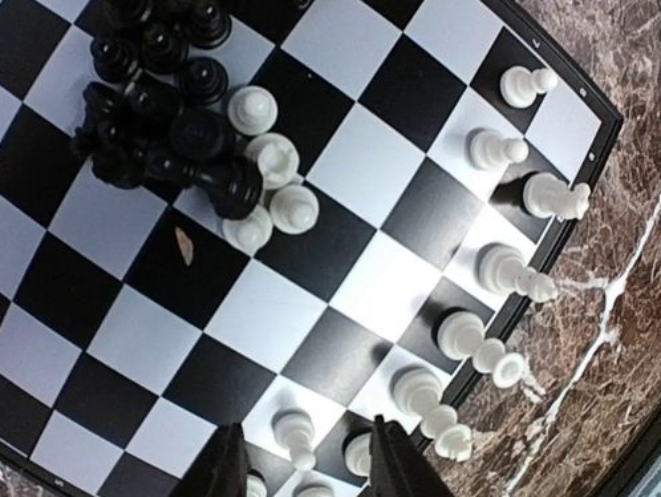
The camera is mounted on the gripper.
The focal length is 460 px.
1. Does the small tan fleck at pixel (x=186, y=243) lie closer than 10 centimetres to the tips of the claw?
yes
